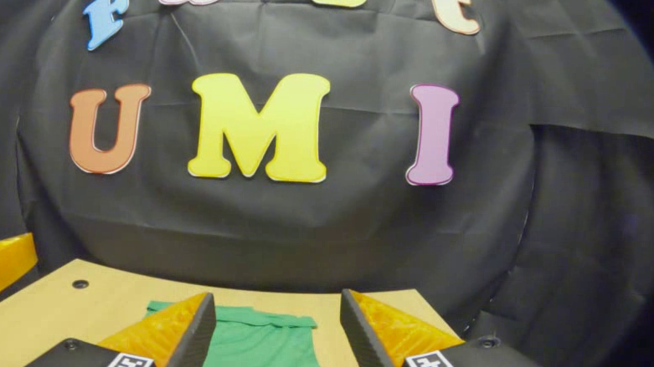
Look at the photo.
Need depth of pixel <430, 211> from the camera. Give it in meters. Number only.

0.716

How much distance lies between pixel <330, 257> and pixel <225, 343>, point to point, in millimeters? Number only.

372

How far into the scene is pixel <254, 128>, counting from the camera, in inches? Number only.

25.0

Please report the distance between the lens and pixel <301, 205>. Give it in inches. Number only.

26.1

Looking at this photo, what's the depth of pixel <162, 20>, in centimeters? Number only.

56.5

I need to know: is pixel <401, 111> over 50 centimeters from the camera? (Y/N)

Y.

